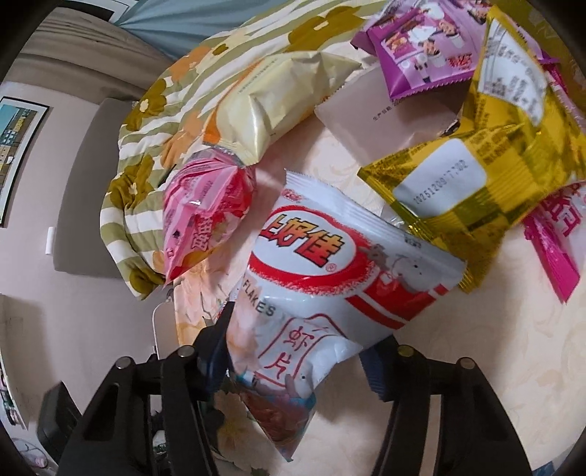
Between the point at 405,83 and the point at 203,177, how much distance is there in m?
0.128

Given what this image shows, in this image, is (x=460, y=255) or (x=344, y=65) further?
(x=344, y=65)

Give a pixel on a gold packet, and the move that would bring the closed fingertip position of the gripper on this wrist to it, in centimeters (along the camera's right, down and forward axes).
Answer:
(476,176), offset (5.7, -6.0, -7.8)

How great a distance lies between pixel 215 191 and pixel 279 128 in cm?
5.7

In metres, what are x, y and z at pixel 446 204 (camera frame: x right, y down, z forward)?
(0.055, -0.017, 0.067)

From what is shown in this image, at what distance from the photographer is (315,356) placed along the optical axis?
70 mm

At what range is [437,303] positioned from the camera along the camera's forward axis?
4.08 inches

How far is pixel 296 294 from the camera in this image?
67mm

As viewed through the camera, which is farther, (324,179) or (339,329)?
(324,179)

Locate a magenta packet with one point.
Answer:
(557, 234)

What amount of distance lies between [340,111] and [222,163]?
0.276 ft

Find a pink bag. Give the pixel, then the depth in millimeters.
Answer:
(205, 216), 139 millimeters

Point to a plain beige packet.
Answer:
(374, 110)

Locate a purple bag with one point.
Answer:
(421,44)

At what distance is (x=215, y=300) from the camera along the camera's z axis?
0.198 m

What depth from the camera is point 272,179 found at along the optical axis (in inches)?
6.89

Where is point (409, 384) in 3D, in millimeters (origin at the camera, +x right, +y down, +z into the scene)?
(38, 44, 57)

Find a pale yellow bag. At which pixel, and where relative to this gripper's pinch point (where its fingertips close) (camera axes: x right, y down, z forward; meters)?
(271, 99), offset (-0.015, -0.133, -0.010)

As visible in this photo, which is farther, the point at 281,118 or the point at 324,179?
the point at 324,179

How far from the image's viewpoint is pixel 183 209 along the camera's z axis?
0.463 feet

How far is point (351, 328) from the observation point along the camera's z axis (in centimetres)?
6.8

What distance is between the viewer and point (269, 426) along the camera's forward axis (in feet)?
0.237

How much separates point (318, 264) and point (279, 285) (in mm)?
14
